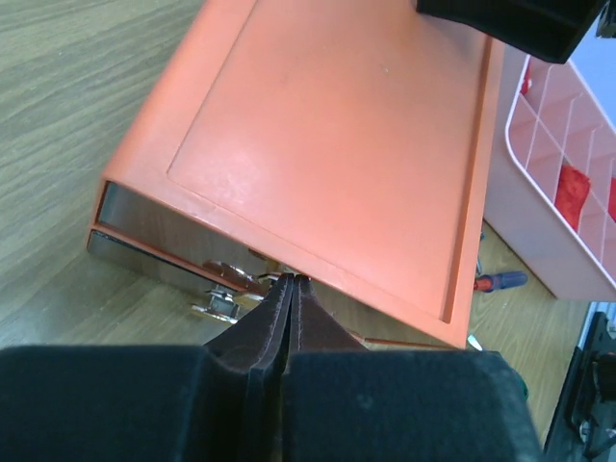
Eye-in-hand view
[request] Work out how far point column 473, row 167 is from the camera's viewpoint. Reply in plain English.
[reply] Point column 473, row 167 appears at a camera distance of 20.0 centimetres.
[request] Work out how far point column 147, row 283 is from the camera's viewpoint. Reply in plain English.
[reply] Point column 147, row 283 appears at a camera distance of 24.0 centimetres.
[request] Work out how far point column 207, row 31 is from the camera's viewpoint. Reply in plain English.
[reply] Point column 207, row 31 appears at a camera distance of 12.9 centimetres.
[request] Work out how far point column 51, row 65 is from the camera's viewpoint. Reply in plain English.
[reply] Point column 51, row 65 appears at a camera distance of 23.2 centimetres.
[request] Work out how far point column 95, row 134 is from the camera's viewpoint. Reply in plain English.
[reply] Point column 95, row 134 appears at a camera distance of 23.9 centimetres.
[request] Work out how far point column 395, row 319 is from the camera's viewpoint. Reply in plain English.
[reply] Point column 395, row 319 appears at a camera distance of 15.6 centimetres.
